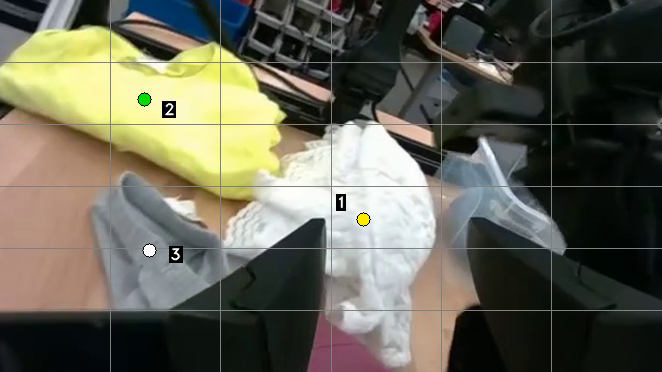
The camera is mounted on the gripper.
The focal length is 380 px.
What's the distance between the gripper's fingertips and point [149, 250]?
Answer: 25.3 centimeters, roughly.
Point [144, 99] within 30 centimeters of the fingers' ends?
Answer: No.
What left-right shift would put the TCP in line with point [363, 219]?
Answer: 0.7 centimeters to the left.
